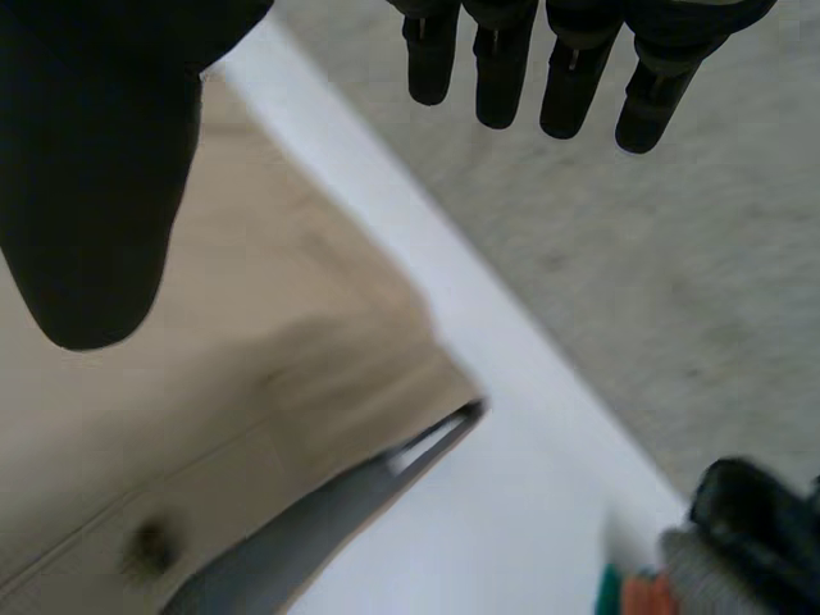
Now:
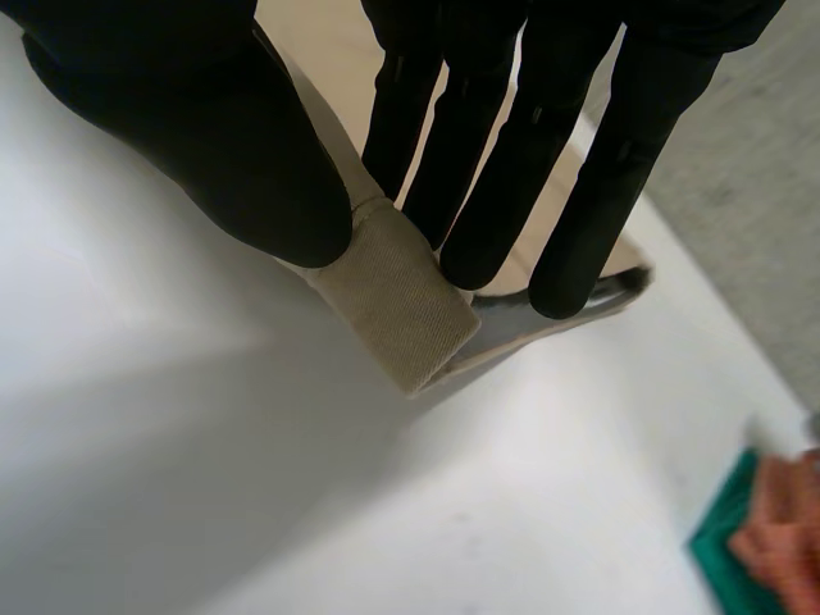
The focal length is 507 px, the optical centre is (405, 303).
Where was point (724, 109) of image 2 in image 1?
[545, 177]
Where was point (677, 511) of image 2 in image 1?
out of view
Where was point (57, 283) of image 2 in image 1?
out of view
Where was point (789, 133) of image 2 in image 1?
[605, 200]
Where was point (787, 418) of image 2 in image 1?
[644, 487]
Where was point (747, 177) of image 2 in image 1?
[575, 242]
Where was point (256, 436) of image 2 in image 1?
out of view
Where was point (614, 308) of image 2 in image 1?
[453, 444]
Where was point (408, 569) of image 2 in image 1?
out of view
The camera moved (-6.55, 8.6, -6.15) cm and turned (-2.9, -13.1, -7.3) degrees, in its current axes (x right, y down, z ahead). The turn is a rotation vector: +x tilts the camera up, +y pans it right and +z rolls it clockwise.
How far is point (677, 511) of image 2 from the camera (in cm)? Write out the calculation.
Same point in image 1: out of view, so can't triangulate
Estimated depth ≈ 31.0 cm
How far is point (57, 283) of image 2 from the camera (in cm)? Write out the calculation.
Same point in image 1: out of view, so can't triangulate
Estimated depth ≈ 17.6 cm
